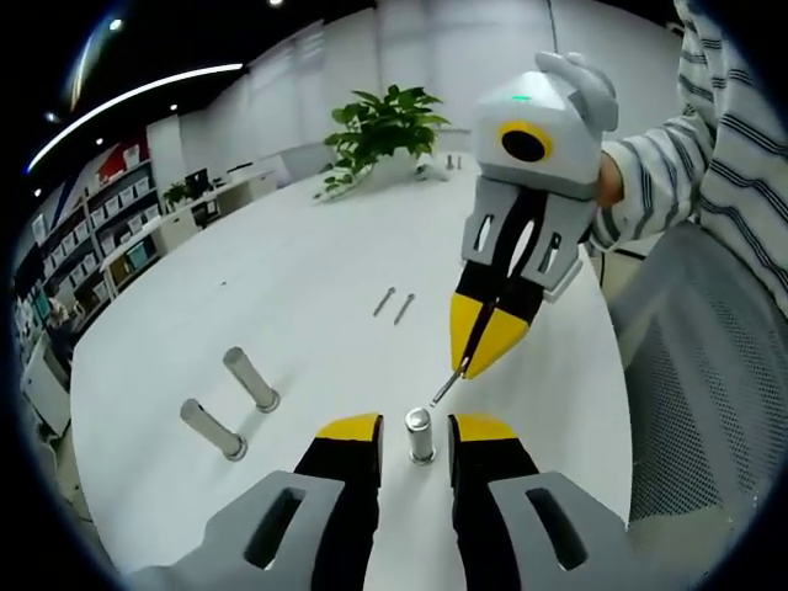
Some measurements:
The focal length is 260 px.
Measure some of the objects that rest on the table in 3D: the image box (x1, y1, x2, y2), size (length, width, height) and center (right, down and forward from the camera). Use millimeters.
1. silver metal cylinder: [405, 408, 436, 464], [15, 11, 63], [16, 88, 140] mm
2. silver metal cylinder: [223, 347, 279, 412], [24, 16, 64], [-117, 72, 185] mm

